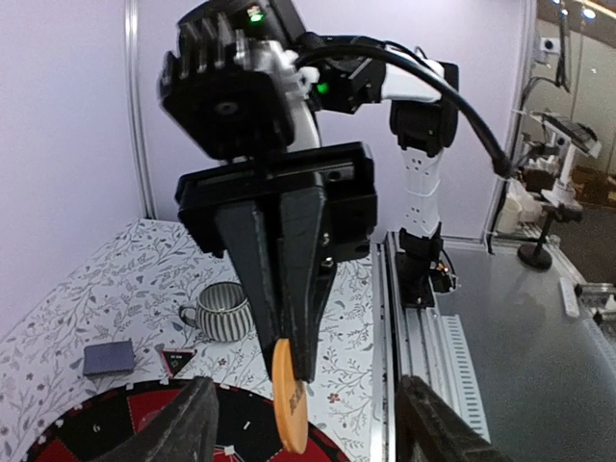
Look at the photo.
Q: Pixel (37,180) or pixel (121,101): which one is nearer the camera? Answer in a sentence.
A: Between pixel (37,180) and pixel (121,101), the one that comes first in depth is pixel (37,180).
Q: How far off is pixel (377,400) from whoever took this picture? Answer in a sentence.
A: Pixel (377,400) lies at roughly 16.8 inches from the camera.
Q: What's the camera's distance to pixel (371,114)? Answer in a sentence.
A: The distance from the camera to pixel (371,114) is 29.8 inches.
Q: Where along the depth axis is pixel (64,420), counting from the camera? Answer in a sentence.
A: The distance between the camera and pixel (64,420) comes out to 13.2 inches.
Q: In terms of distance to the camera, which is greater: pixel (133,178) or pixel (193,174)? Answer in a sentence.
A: Ranking pixel (133,178) and pixel (193,174) by depth, the farther comes out as pixel (133,178).
